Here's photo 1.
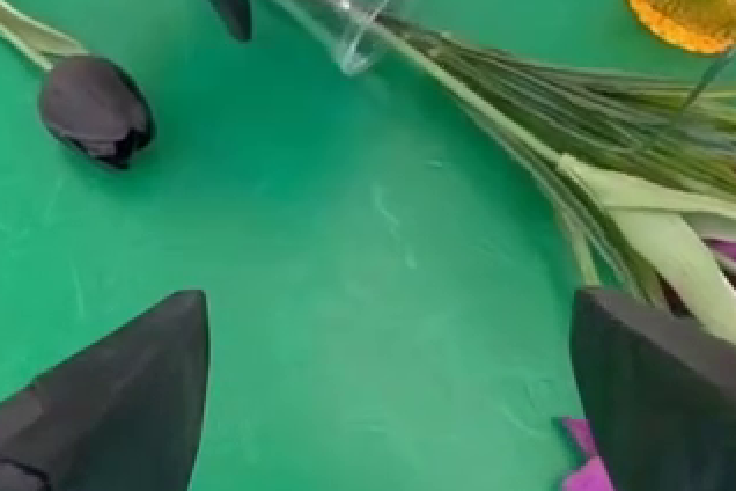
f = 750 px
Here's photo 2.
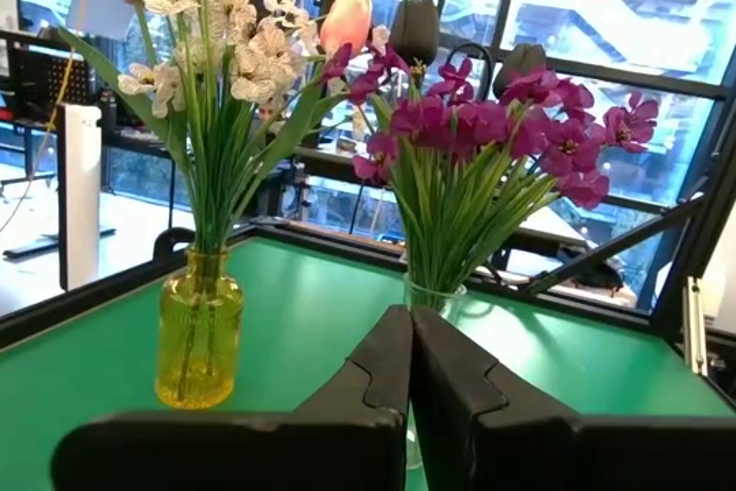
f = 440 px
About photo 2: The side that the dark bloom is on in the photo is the right.
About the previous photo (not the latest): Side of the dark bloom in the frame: left.
